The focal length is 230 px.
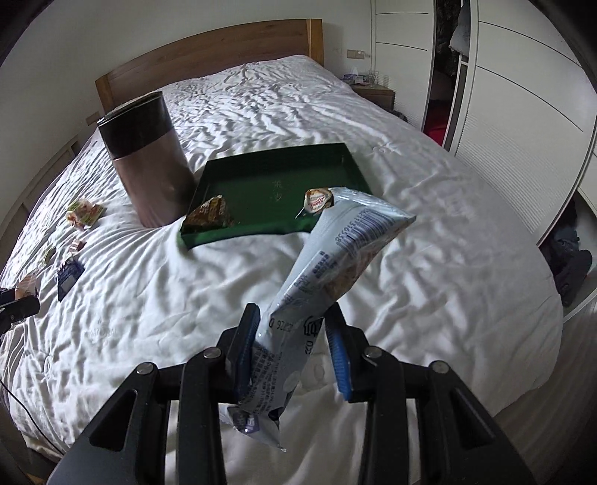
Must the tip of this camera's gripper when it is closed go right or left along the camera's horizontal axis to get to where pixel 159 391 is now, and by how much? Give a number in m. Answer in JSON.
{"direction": "left", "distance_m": 0.047}

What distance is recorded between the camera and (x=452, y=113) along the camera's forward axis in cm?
98.5

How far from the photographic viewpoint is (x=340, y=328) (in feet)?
0.302

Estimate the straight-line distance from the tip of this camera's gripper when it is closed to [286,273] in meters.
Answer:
0.158

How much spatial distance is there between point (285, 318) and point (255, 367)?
27 mm

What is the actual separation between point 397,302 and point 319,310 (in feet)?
0.617

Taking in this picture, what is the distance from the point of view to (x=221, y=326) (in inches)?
9.37

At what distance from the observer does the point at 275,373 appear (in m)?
0.097

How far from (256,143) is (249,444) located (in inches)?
22.47

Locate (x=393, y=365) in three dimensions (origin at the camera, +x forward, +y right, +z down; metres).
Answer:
(0.067, 0.036, 0.040)

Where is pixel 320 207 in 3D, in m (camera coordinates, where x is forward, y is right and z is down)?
(0.334, 0.043, -0.062)

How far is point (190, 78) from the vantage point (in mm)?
1240

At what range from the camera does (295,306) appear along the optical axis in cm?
9.3

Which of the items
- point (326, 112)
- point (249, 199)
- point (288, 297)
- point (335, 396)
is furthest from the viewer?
point (326, 112)

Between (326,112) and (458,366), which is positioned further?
(326,112)

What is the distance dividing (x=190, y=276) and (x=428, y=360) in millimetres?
311

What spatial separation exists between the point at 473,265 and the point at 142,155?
542mm

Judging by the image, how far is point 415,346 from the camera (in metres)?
0.213

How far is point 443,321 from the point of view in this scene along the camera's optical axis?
0.723 feet

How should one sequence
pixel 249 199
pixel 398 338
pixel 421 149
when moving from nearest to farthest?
pixel 398 338
pixel 249 199
pixel 421 149

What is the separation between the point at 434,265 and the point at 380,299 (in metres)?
0.099

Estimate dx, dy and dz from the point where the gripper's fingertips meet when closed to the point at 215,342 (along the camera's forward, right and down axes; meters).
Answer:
(0.095, -0.083, 0.064)

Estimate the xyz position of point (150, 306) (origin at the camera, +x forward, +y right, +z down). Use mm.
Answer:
(261, -188, 76)

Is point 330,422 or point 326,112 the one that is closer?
point 330,422

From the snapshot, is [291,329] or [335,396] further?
[335,396]

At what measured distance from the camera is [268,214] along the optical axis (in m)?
0.370

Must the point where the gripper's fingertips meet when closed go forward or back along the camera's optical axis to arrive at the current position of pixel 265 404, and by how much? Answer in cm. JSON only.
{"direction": "back", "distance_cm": 3.4}
